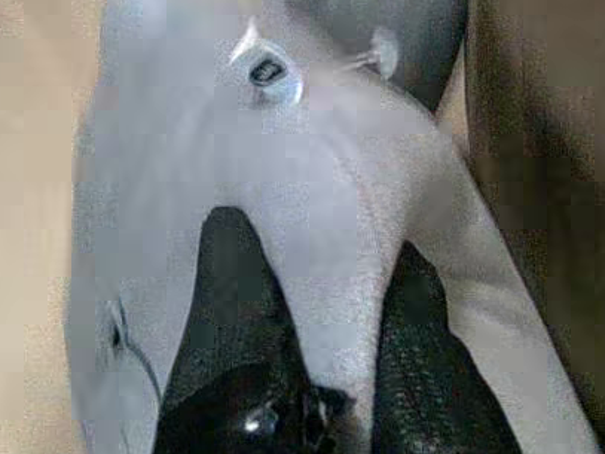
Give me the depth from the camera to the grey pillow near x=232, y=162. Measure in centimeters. 10.6 centimeters
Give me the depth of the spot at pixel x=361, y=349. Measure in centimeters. 6.4 centimeters
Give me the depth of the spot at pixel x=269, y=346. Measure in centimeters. 6.1 centimeters
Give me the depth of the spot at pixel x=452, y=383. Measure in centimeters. 6.2 centimeters
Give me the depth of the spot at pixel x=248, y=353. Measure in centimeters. 6.0 centimeters
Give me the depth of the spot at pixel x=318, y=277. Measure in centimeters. 7.0 centimeters
